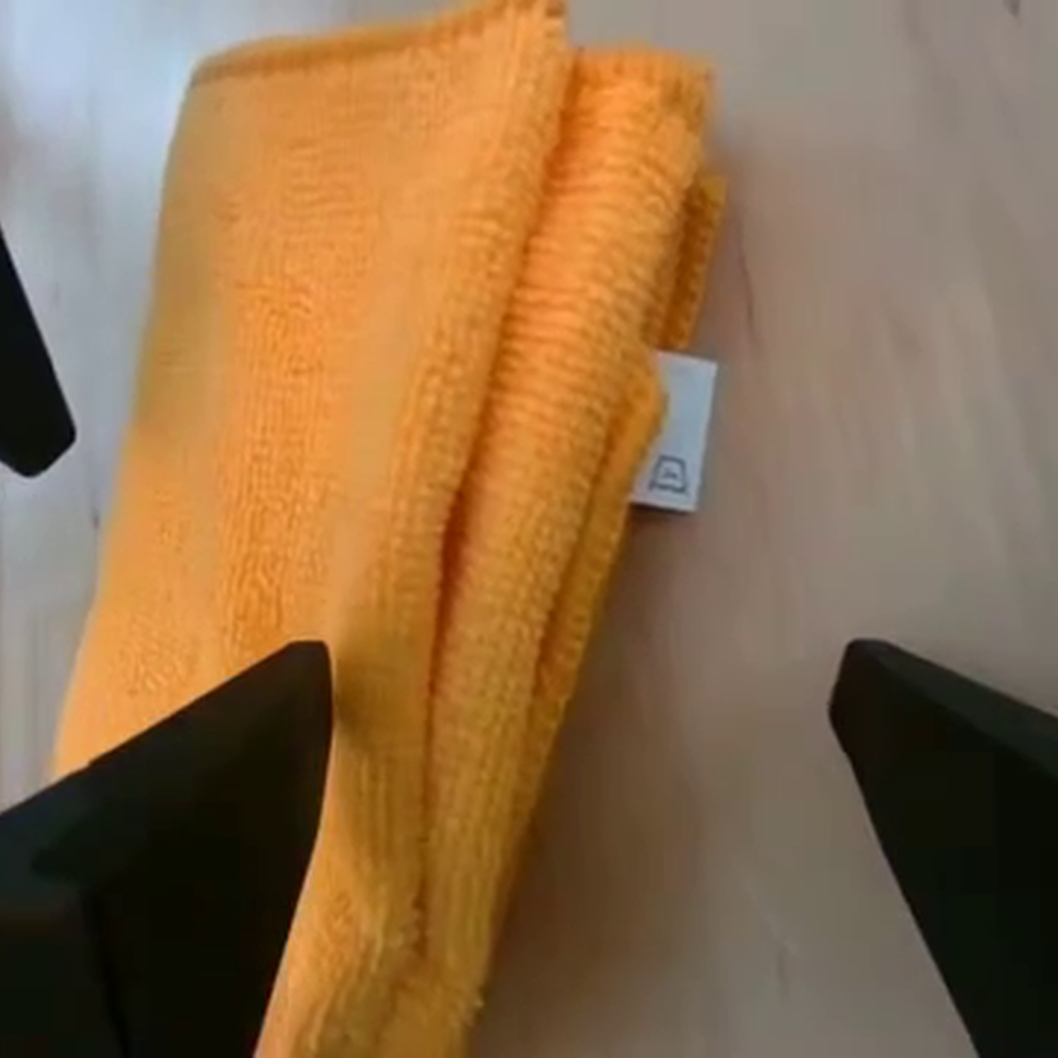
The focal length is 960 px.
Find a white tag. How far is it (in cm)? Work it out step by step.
Pixel: (677, 468)
Endpoints: (664, 511), (693, 358)
Apparent size = √((693 - 664)² + (511 - 358)²) = 156 px
Actual size ≈ 1.9 cm
Distance from the camera = focal length × actual size / apparent size = 960 × 1.9 / 156 = 11.7 cm
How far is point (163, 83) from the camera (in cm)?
20.7
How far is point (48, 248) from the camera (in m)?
0.233
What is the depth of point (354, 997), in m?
0.110
